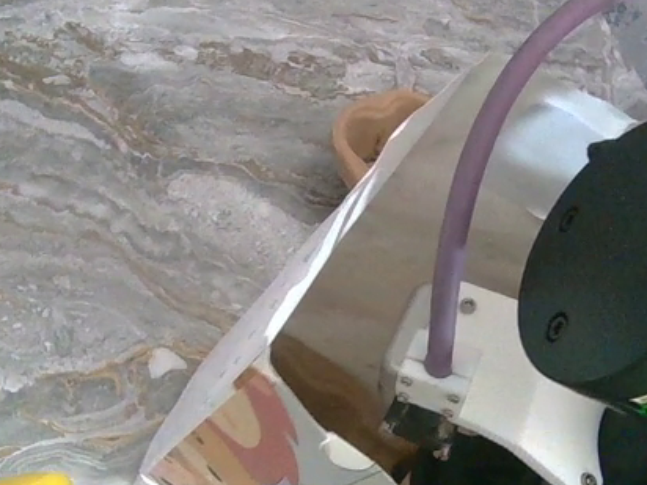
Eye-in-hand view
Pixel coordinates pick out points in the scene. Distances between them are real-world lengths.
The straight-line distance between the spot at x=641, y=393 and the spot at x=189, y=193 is 36.0 centimetres.
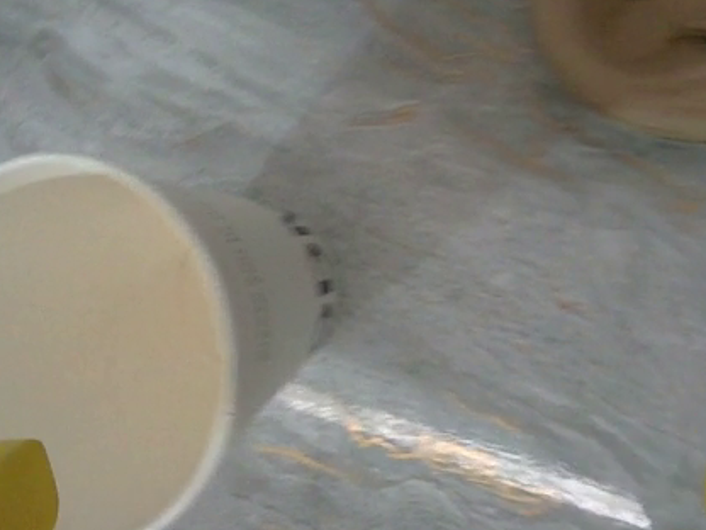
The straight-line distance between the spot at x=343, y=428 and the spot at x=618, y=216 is 12.3 centimetres.
